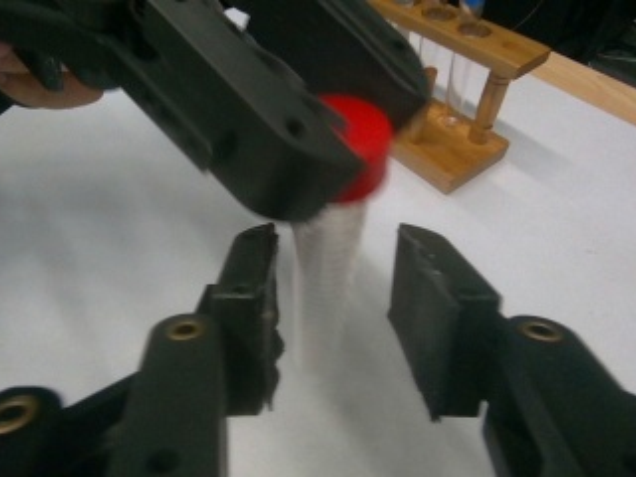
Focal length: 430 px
1. Need the farther of pixel (440, 340) and pixel (358, 350) from the camera.
Pixel (358, 350) is the more distant one.
2. How far into the scene is pixel (94, 354), counting from the camera (mm)?
Somewhere near 223 mm.
3. Which is further into the scene, pixel (497, 283) or pixel (617, 189)?
Pixel (617, 189) is farther.
4. What is the Euclidean distance between pixel (617, 189) and pixel (497, 283) (mm)?
I'd say 134 mm.
5. Is pixel (392, 72) further away from the camera than pixel (527, 134)?
no
6. I need the actual distance from pixel (94, 354) to pixel (527, 134), not the on-screen one. Answer in mm.
It comes to 349 mm.
